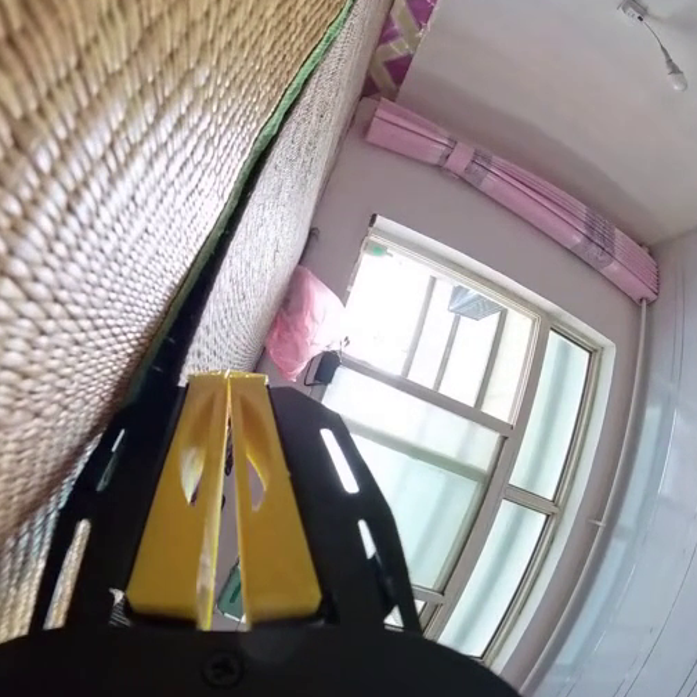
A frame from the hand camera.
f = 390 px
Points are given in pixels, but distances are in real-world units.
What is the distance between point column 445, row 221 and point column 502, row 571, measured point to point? 6.6 ft
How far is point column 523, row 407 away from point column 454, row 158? 4.4 ft
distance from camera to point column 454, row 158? 6.4 ft
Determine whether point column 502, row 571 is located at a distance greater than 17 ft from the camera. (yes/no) no
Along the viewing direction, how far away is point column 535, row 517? 7.0 ft
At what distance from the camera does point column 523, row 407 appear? 6.9 ft
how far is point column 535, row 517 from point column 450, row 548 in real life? 1.9 ft
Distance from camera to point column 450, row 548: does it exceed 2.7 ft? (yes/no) yes
